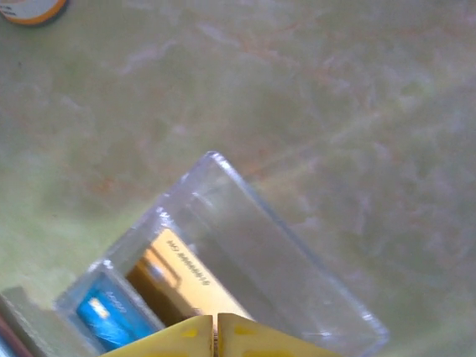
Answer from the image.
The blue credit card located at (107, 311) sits 15.8 centimeters from the camera.
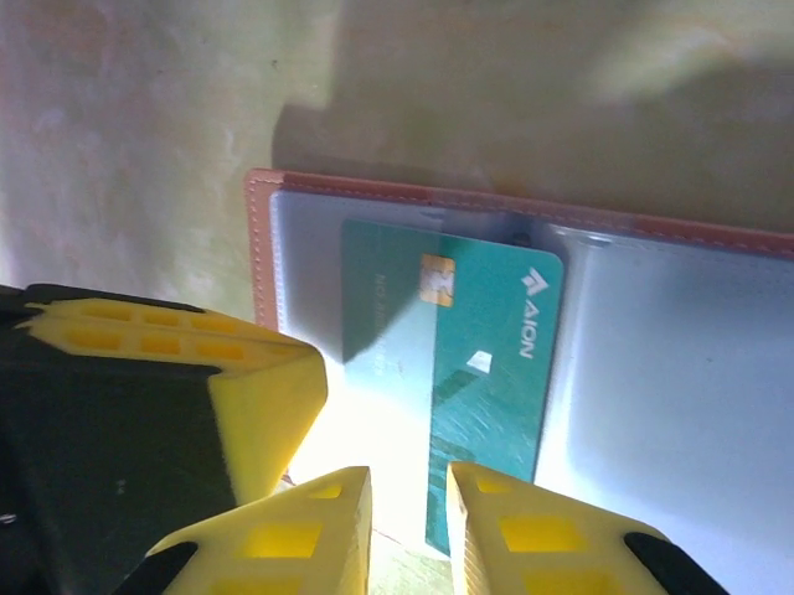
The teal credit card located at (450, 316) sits 11.2 centimeters from the camera.
